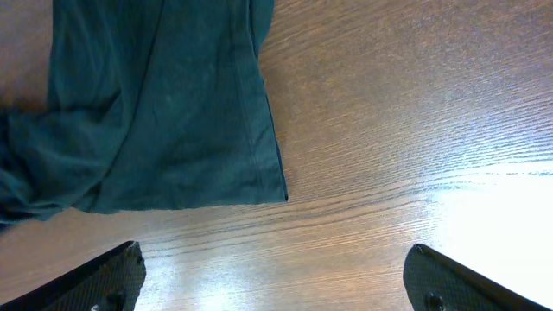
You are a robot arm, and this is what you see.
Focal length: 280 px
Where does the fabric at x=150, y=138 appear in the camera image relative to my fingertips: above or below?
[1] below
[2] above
[2] above
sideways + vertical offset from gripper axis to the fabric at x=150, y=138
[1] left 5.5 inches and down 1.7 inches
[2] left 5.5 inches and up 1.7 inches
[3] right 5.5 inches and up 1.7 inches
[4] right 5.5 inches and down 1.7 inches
[1] left 5.5 inches and down 1.7 inches
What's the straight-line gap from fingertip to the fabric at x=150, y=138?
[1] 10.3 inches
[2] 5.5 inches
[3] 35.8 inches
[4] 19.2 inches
[1] 10.3 inches
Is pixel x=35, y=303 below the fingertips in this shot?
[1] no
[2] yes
[2] yes
